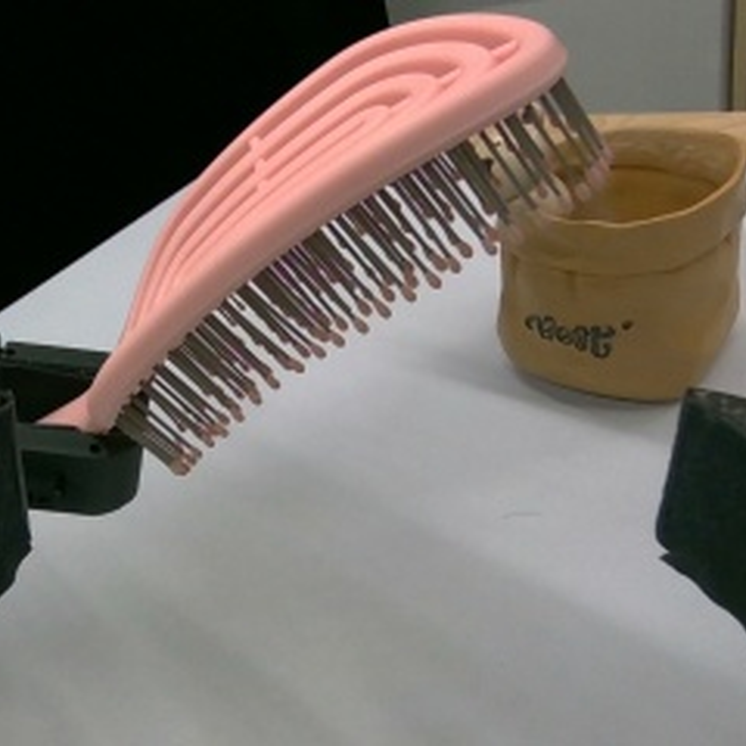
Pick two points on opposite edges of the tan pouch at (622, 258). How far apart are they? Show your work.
True size ≈ 9.8 cm
Opposite edges: (608, 396), (636, 130)
Size in pixels = sqrt((636 - 608)^2 + (396 - 130)^2) = 267 px
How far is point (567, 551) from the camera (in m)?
0.212
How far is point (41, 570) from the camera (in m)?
0.289
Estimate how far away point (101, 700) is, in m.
0.230
